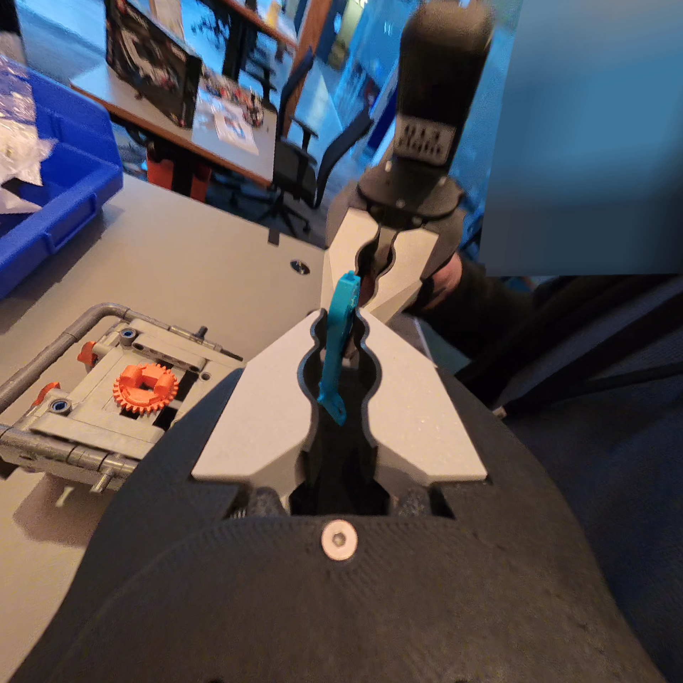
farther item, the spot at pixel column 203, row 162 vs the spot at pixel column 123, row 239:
spot at pixel column 203, row 162
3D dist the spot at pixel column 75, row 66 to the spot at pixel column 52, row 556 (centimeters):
373
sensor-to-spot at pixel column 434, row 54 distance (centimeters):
14
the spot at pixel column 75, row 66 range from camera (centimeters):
231
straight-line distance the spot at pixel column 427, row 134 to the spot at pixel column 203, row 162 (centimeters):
151
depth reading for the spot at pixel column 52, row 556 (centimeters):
17
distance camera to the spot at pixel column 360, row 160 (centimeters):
468
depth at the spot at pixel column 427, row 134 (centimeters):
19
